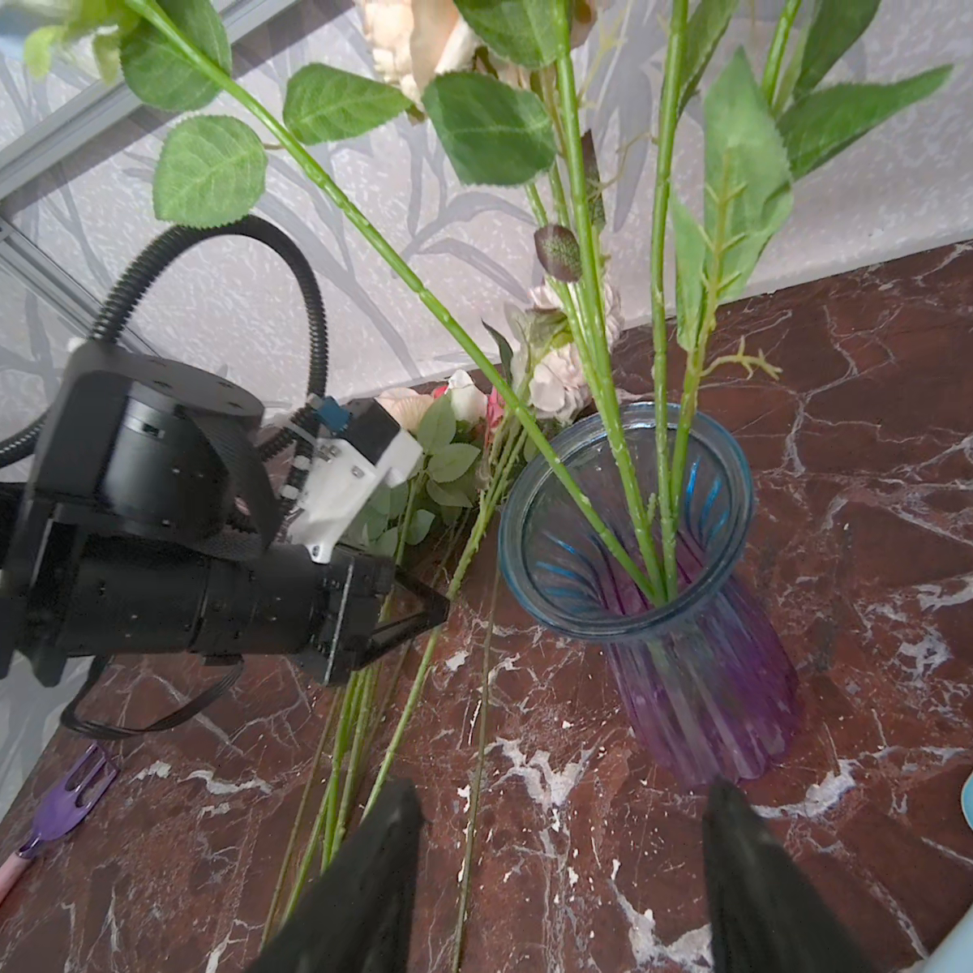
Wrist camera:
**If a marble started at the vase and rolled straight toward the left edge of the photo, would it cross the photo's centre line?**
yes

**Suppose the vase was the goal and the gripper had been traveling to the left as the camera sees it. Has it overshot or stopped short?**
overshot

